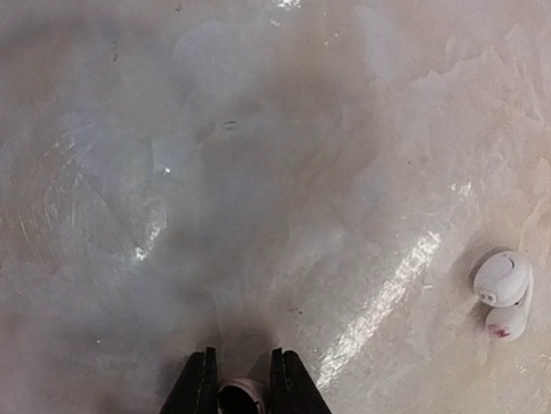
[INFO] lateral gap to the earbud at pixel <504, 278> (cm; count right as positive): 7
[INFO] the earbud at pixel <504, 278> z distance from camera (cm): 9
